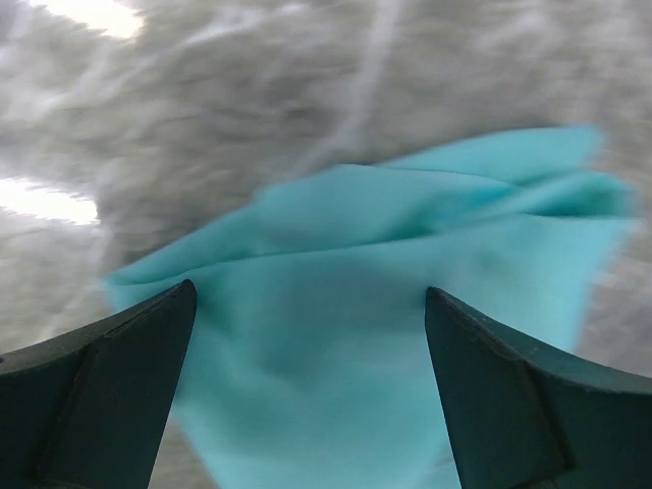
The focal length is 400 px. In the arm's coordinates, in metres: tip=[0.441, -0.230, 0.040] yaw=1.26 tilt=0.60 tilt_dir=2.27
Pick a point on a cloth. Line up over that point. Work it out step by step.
Cloth: at (309, 386)
Going straight down, the gripper lands at: (301, 283)
Gap right in the picture ≈ 0.001 m
Gap up in the picture ≈ -0.047 m
Picture right, in the arm's axes = (cos(yaw), sin(yaw)) = (cos(1.26), sin(1.26)) = (0.306, 0.952)
Picture up, in the arm's axes = (-sin(yaw), cos(yaw)) = (-0.952, 0.306)
Move = gap right · picture right + gap up · picture up = 0.001 · (0.306, 0.952) + (-0.047) · (-0.952, 0.306) = (0.045, -0.013) m
New position = tip + move = (0.441, -0.230) + (0.045, -0.013) = (0.486, -0.243) m
Length of the move = √(0.045² + (-0.013)²) = 0.047 m
Already lined up (within 0.02 m)? 0.047 ≥ 0.02, so no
